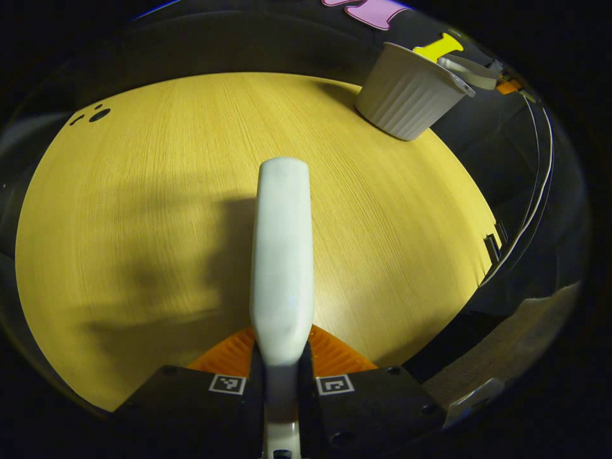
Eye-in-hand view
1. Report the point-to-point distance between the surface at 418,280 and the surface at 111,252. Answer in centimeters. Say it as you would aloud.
Thirty-nine centimetres.
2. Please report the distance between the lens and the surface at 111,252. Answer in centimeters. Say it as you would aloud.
Fourteen centimetres.
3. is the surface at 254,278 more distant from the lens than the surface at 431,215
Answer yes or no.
No.
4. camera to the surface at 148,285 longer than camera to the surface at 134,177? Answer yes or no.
No.
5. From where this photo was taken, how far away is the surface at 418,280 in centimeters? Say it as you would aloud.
Twenty-six centimetres.
